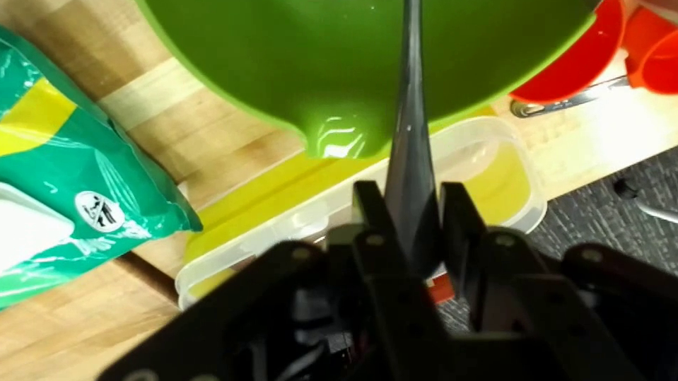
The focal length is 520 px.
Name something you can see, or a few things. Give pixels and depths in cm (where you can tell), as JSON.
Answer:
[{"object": "silver fork", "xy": [411, 74], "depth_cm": 16.6}, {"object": "clear lid", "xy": [495, 174]}, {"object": "bowl", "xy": [261, 53], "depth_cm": 21.6}]

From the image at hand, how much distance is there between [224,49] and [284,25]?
48 millimetres

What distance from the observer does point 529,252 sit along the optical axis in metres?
0.13

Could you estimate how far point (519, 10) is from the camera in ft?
0.72

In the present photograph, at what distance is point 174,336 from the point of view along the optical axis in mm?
93

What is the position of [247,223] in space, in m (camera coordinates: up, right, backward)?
(-0.020, -0.056, -0.319)

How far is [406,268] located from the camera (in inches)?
4.61

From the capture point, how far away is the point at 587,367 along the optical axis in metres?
0.08

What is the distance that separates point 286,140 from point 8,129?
0.16 meters

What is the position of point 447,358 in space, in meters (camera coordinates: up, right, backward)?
(-0.026, 0.017, -0.082)

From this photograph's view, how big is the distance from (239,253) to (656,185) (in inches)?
91.83

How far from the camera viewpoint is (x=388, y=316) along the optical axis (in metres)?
0.09

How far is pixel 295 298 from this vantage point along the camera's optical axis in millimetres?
111

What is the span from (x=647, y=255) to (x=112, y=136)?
114.34 inches

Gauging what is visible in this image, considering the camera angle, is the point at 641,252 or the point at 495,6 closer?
the point at 495,6

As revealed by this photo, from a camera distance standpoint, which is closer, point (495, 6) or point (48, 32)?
point (495, 6)

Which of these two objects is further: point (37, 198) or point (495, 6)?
point (37, 198)

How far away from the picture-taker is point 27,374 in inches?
19.19
